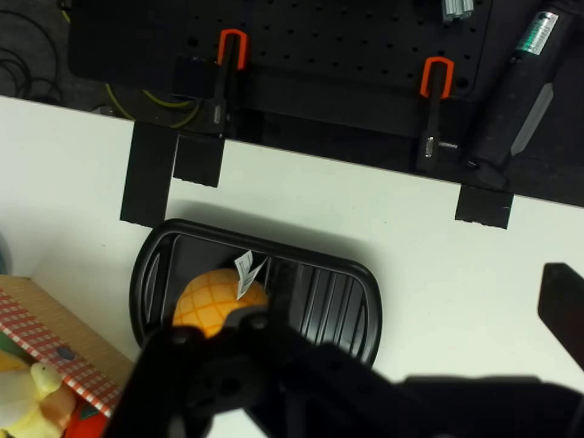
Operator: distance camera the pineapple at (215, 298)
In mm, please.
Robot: 408 millimetres
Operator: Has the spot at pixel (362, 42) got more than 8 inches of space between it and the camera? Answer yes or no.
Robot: yes
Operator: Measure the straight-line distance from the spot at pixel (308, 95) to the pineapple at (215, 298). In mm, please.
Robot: 226 millimetres
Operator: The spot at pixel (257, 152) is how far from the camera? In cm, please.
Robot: 46.2 centimetres
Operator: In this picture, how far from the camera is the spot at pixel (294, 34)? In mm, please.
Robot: 457 millimetres
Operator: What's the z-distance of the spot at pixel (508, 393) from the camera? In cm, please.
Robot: 8.9 centimetres
